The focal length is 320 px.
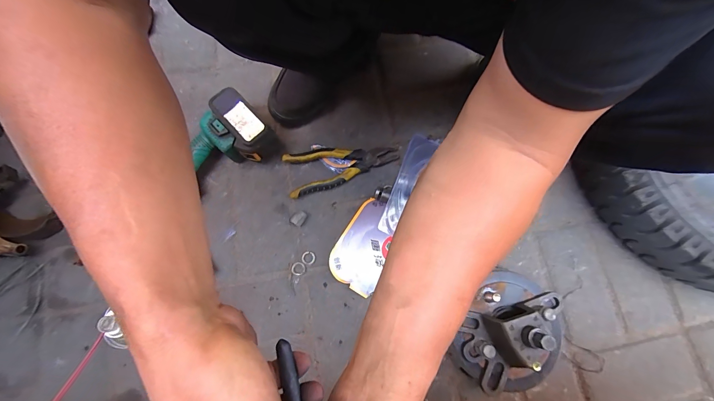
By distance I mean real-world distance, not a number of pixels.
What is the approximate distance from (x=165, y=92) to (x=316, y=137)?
35.3cm

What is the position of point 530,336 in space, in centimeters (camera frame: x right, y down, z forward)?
(21.1, 16.5, 38.4)

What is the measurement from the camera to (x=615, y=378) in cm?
48.6

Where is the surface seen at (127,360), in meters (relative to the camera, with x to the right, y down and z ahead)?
(-0.343, 0.240, 0.473)

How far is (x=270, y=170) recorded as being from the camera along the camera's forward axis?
1.800 feet

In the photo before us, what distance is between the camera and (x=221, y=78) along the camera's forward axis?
0.588 m

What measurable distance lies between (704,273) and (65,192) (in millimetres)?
726

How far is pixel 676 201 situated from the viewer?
452 millimetres

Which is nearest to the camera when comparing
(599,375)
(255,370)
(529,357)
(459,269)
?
(255,370)

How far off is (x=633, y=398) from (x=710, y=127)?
0.498 meters

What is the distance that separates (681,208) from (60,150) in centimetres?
68.2

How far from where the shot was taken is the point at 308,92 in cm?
54.4

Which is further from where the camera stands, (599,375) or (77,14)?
(599,375)

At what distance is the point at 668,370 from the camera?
496mm

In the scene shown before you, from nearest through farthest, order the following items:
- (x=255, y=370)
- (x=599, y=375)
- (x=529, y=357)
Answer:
(x=255, y=370) → (x=529, y=357) → (x=599, y=375)

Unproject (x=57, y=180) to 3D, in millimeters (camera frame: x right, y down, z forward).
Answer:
(-155, -10, 164)

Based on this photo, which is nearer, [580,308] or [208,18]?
[208,18]

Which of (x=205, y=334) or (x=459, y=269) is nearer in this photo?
(x=205, y=334)

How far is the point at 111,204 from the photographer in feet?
0.539

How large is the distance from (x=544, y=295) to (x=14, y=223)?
0.821 metres

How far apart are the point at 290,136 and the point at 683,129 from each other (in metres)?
0.502

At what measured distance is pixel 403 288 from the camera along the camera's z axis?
23.4 centimetres

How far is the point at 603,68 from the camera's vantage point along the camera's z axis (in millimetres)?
177
